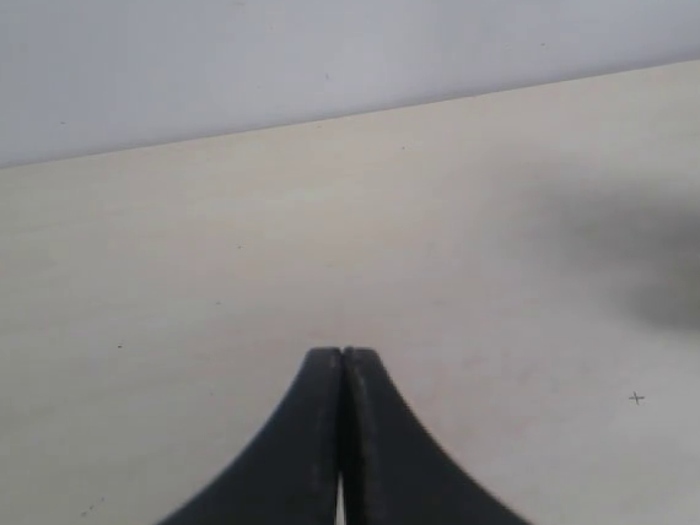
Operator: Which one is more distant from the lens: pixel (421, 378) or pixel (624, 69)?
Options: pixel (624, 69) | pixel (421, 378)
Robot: pixel (624, 69)
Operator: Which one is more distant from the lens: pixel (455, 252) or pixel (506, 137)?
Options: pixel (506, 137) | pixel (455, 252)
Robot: pixel (506, 137)
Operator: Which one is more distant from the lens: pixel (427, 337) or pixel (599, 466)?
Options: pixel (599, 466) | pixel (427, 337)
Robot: pixel (427, 337)
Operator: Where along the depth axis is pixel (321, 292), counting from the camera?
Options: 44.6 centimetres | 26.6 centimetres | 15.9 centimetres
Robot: 44.6 centimetres
